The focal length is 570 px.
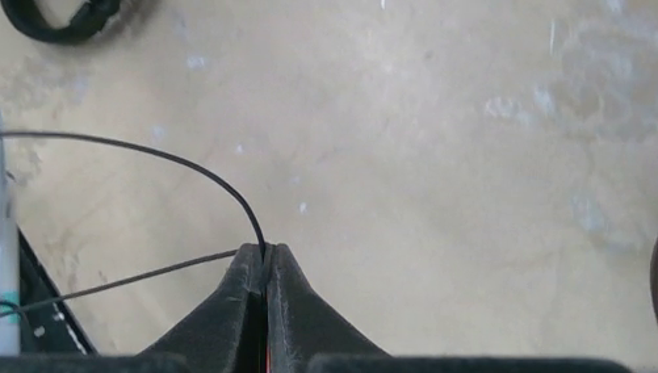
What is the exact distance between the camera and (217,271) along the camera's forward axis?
0.445 m

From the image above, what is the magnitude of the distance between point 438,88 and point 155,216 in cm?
25.1

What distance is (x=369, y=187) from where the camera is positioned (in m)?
0.401

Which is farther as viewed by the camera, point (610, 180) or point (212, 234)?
point (212, 234)

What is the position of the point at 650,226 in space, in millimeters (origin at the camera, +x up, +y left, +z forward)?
(-23, -179, 337)

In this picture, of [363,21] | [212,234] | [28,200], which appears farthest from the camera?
[28,200]

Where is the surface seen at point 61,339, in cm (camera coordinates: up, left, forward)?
(-14.1, 24.7, 49.8)

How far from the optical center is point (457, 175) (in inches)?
14.94

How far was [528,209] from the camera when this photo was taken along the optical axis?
362mm

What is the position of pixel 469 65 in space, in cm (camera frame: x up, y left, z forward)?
(7.9, -9.0, 38.2)

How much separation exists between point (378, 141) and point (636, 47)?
0.525ft

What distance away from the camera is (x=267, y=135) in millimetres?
436

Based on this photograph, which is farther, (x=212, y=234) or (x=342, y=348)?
(x=212, y=234)

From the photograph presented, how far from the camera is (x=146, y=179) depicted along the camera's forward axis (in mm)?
478

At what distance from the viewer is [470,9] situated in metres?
0.384

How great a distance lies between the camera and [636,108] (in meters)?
0.344

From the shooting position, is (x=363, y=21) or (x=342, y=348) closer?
(x=342, y=348)

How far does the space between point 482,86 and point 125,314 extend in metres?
0.340

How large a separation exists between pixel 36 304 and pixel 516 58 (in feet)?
1.502

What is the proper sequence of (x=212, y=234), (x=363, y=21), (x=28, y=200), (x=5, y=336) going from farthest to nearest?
(x=28, y=200) > (x=212, y=234) > (x=363, y=21) > (x=5, y=336)

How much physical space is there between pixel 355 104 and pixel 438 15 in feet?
0.264

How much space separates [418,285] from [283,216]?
0.364 feet

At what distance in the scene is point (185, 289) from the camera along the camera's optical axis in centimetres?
45.5
